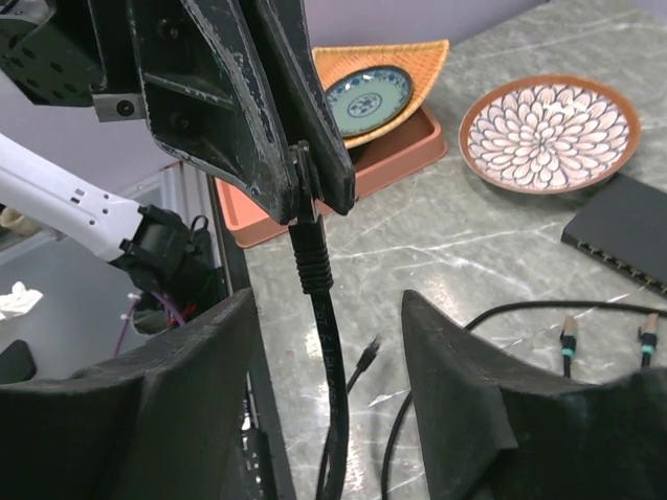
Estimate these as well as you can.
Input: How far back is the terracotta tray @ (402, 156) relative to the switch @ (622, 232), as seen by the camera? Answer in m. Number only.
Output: 0.142
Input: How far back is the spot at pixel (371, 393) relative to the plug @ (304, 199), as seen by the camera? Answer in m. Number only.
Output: 0.330
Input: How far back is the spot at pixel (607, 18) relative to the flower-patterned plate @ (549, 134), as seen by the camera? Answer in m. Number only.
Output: 0.094
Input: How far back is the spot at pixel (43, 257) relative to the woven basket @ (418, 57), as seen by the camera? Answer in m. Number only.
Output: 0.167
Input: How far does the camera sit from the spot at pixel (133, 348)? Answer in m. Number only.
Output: 0.574
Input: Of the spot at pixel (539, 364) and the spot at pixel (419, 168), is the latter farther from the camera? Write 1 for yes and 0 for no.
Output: 1
